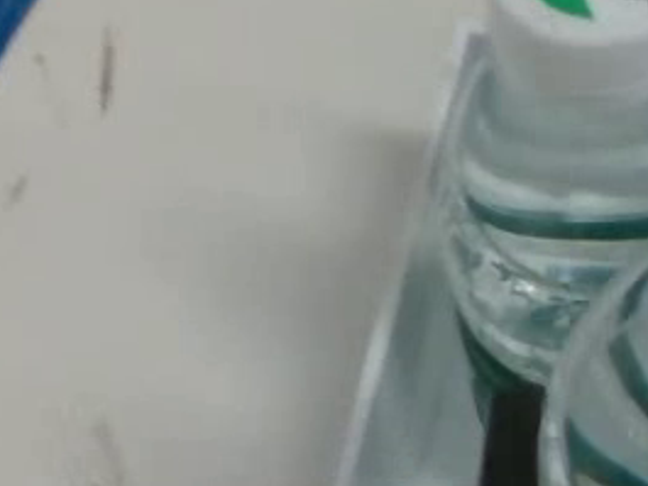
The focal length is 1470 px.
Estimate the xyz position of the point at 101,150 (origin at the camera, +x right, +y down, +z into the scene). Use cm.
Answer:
(-6.3, -2.7, 43.8)

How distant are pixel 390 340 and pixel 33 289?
0.143 m

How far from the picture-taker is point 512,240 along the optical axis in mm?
253

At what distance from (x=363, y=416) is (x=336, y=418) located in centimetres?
8.7

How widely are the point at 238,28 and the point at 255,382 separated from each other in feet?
0.388

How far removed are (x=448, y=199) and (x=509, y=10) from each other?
65 mm

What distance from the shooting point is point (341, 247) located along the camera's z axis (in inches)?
16.09

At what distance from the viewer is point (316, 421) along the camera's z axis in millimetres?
384

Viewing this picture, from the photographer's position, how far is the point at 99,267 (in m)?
0.418

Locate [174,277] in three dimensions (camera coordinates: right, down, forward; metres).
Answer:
(-0.040, 0.009, 0.412)

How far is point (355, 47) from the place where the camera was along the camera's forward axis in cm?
44.2

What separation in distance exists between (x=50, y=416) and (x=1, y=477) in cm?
1.9

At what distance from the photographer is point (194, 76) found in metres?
0.446

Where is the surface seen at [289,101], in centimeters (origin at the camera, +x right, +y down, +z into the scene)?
(-1.0, -4.1, 43.6)

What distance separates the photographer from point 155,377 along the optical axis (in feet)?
1.305

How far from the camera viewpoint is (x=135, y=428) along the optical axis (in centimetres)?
39.1

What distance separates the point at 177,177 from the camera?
16.87 inches

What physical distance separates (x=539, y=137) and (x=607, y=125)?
0.012 metres
